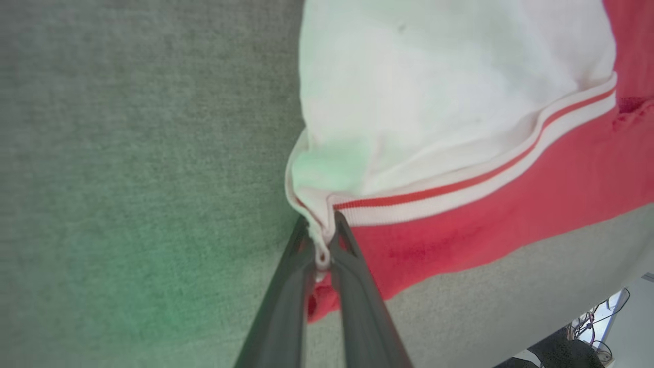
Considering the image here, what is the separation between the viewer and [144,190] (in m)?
0.08

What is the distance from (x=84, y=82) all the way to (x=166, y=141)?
0.03 m

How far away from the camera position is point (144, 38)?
0.07 meters

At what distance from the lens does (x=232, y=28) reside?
0.235 feet

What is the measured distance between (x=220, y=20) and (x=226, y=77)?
0.052 feet

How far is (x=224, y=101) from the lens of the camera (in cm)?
7.6

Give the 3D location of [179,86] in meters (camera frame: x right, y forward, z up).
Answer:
(-0.042, 0.071, 0.027)

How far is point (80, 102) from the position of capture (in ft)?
0.21

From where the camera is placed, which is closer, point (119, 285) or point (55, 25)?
point (55, 25)

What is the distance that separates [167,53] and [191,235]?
0.06 metres

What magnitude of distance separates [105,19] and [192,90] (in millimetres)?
27

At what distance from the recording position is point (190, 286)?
90mm

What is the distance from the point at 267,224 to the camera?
0.300 feet

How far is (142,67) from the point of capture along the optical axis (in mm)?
68

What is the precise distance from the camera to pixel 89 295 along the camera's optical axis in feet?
0.27

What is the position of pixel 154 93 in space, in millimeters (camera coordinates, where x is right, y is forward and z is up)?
(-49, 70, 24)

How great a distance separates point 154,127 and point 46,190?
0.04 meters

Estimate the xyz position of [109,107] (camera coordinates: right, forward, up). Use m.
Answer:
(-0.061, 0.068, 0.020)

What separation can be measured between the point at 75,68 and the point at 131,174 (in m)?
0.03
